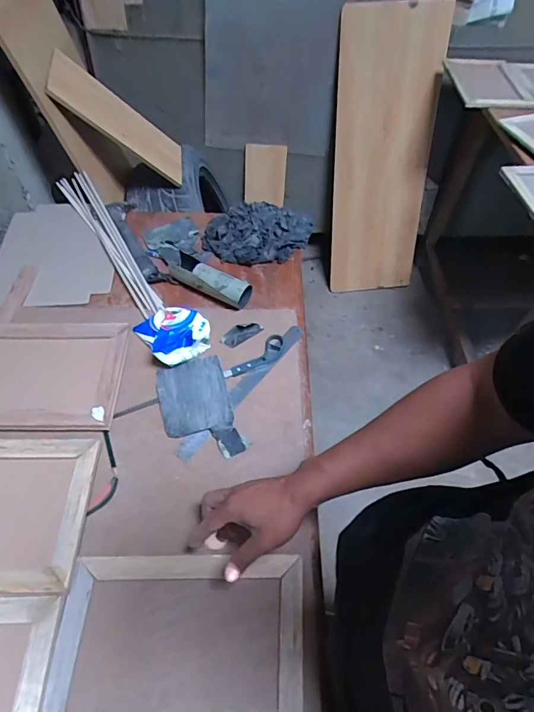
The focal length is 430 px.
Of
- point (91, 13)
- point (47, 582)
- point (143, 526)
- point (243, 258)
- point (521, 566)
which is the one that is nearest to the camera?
point (521, 566)

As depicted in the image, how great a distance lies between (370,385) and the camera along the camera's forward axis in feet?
5.369

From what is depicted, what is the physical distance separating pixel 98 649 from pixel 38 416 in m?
0.338

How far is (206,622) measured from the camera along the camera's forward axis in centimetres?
54.0

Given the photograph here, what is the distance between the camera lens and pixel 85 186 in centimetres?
101.1

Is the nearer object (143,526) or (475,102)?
(143,526)

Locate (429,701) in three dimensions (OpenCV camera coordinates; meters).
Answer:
(0.106, 0.225, 0.282)

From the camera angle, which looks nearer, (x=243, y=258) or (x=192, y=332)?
(x=192, y=332)

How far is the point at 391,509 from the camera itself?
1.579ft

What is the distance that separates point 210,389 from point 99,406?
17.8 cm

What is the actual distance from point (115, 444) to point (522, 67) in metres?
1.836

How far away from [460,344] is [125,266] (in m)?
1.444

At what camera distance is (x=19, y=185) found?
3.618 ft

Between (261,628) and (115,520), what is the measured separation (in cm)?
24.2

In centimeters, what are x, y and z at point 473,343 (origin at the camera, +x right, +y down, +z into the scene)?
(86.2, -5.1, 179.9)

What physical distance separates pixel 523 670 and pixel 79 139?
1.228 metres

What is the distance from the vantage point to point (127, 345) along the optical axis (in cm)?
75.7

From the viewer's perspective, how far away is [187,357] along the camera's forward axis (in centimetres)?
75.7

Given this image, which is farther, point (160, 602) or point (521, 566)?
point (160, 602)

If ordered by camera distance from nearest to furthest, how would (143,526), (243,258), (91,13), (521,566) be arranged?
1. (521,566)
2. (143,526)
3. (243,258)
4. (91,13)

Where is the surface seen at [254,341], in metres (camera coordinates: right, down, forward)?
(-0.022, -0.027, 0.796)

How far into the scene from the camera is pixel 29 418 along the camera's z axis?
0.672 metres

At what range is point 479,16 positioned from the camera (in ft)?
4.986
